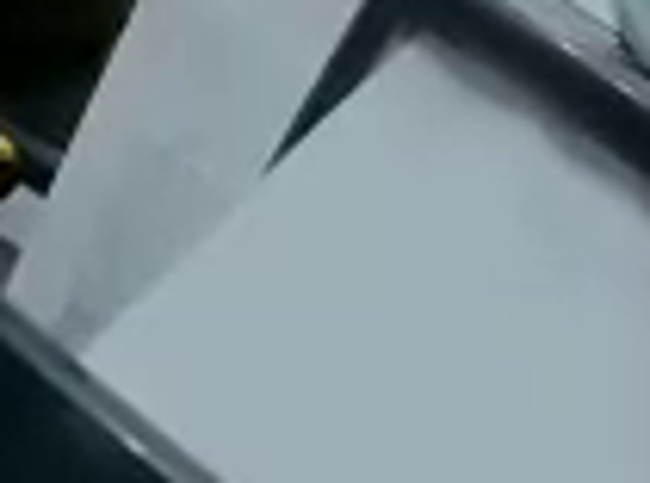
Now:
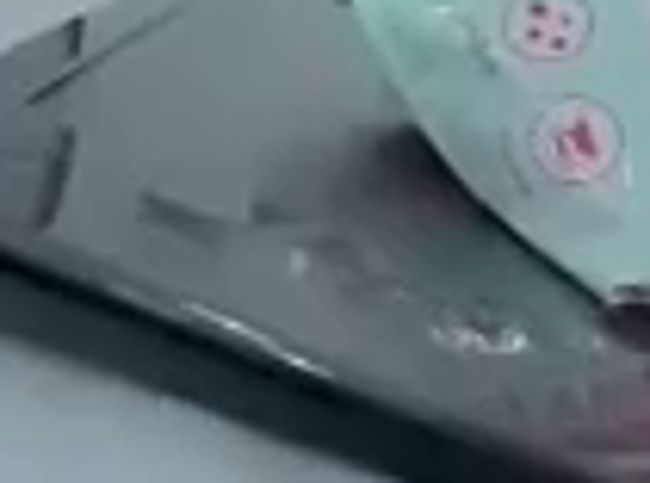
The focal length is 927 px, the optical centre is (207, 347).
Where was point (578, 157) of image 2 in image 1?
out of view
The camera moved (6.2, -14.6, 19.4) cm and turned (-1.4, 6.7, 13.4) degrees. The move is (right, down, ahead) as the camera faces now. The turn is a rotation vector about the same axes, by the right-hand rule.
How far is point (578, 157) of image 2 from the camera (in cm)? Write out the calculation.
Same point in image 1: out of view, so can't triangulate
Depth ≈ 22.8 cm
